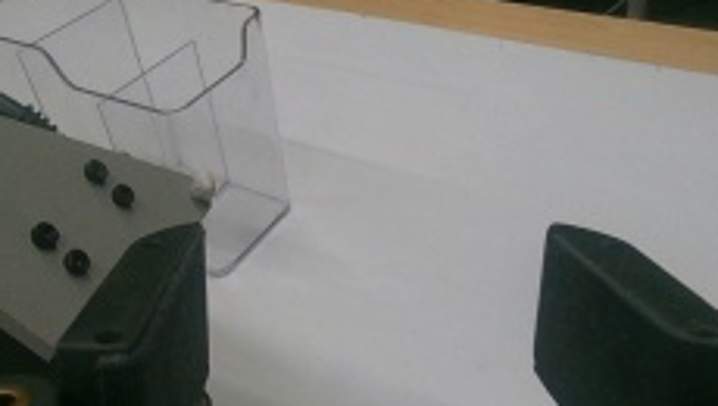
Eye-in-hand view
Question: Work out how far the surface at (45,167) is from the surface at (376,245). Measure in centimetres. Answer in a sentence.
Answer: Taking depth into account, the surface at (45,167) and the surface at (376,245) are 19.4 centimetres apart.

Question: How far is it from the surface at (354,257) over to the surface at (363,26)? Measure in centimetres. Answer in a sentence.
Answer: The surface at (354,257) and the surface at (363,26) are 23.6 centimetres apart.

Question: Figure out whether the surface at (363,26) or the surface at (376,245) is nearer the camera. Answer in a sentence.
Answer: Checking the surface at (376,245) against the surface at (363,26), the one with less depth is the surface at (376,245).

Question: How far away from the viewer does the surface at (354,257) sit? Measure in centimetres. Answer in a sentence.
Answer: Relative to the camera, the surface at (354,257) sits at a depth of 30.5 centimetres.

